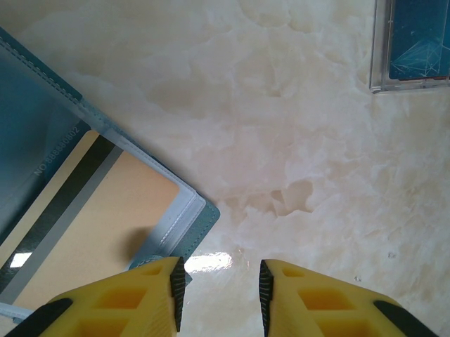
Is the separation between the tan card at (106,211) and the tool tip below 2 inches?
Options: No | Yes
No
